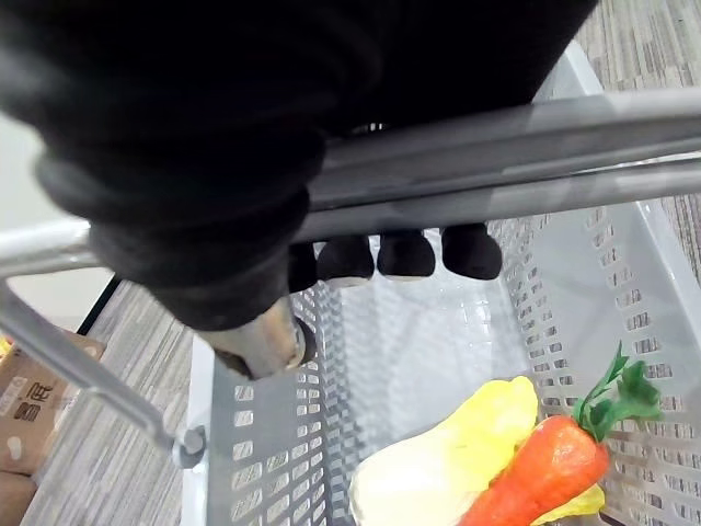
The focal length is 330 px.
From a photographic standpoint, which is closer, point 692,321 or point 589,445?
point 692,321

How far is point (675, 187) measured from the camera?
0.257 feet

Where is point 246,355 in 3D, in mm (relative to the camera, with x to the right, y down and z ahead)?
(-24, 20, 84)

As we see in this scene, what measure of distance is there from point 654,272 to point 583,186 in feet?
0.412

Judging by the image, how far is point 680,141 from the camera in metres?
0.070

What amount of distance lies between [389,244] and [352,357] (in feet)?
0.874

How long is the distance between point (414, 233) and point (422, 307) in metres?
0.278

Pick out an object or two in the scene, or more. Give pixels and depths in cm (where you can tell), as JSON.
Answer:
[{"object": "basket handle", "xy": [527, 126], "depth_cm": 6.9}, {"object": "yellow vegetable", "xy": [438, 471]}, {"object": "carrot", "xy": [536, 471]}]

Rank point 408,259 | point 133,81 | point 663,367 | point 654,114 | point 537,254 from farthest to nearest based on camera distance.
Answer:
point 537,254 → point 663,367 → point 408,259 → point 654,114 → point 133,81

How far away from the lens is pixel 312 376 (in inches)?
12.65

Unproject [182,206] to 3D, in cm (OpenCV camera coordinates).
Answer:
(-2.3, -1.0, 4.9)

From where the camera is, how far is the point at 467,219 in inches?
3.37

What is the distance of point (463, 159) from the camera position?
0.074 metres

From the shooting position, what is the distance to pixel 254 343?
81mm

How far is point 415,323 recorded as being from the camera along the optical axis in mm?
367

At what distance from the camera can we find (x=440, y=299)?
374mm

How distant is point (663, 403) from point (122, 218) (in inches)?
9.23

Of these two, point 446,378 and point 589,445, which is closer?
point 589,445
